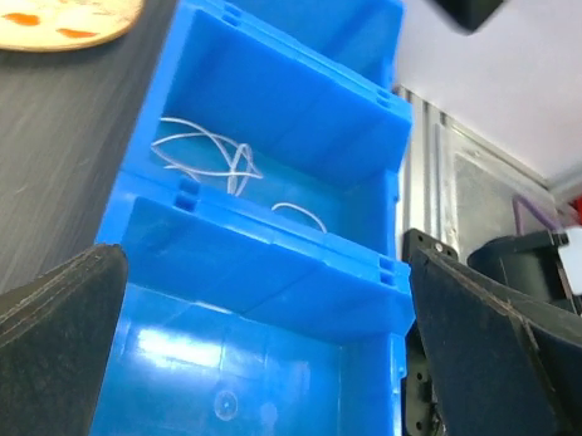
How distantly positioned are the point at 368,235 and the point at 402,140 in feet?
0.283

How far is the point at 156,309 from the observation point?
33.4cm

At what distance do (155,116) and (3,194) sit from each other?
12.8 centimetres

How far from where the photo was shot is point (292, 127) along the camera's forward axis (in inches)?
16.15

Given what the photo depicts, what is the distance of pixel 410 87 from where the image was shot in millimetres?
623

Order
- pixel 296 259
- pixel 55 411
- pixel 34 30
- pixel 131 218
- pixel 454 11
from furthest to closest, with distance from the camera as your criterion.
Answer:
pixel 34 30, pixel 296 259, pixel 131 218, pixel 454 11, pixel 55 411

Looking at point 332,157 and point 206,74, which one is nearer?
point 206,74

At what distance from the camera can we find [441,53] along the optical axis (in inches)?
22.69

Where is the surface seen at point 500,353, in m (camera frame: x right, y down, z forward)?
(0.039, 0.025, 0.093)

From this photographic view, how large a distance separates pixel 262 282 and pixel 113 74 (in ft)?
0.720

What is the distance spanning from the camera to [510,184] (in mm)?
665

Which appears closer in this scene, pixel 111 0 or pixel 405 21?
pixel 111 0

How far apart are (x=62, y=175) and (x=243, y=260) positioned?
5.92 inches

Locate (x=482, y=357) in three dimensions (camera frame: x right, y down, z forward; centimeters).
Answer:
(3.9, 2.8, 10.2)

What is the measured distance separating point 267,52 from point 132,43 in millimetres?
147

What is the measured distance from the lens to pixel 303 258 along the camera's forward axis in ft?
0.931

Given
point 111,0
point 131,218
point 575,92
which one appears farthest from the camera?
point 575,92

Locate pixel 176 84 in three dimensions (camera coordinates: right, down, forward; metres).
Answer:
(-0.089, -0.104, 0.378)

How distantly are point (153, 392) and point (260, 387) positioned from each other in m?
0.077

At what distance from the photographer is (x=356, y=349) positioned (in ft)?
1.271

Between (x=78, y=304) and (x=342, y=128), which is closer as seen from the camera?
(x=78, y=304)

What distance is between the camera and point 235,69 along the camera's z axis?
0.362 metres

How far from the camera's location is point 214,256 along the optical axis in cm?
28.9
